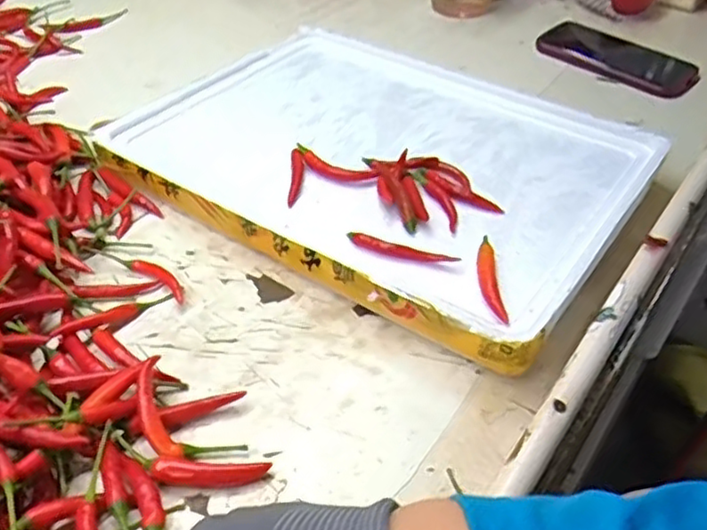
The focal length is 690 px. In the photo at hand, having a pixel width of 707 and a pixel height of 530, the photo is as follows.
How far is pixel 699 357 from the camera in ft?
4.11

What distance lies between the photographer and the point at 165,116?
0.61 m

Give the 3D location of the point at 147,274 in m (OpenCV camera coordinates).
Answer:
(-0.148, 0.007, 0.494)

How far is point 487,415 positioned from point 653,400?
966 mm

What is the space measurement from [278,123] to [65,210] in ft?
0.66

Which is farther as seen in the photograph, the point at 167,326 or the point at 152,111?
the point at 152,111

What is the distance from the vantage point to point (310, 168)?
0.55 metres

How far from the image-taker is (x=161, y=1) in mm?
856

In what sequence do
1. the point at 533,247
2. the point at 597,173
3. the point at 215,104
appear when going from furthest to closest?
the point at 215,104 → the point at 597,173 → the point at 533,247

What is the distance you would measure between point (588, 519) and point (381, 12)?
30.82 inches

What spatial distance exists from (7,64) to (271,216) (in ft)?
1.30

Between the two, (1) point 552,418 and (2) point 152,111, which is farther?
(2) point 152,111

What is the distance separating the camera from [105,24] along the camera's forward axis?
79.9 centimetres

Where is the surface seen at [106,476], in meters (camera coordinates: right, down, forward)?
(-0.130, 0.111, 0.360)

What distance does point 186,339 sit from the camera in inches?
17.77

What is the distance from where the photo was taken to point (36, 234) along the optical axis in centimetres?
47.8

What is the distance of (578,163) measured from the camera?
0.58 m

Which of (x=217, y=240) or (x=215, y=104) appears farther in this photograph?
(x=215, y=104)

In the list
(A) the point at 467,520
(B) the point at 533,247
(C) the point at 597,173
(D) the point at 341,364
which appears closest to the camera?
(A) the point at 467,520

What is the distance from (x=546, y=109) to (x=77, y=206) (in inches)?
16.40

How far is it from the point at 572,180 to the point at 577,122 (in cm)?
9.2

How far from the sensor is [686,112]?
716mm

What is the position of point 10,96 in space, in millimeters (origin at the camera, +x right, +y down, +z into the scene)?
(-301, -148, 602)
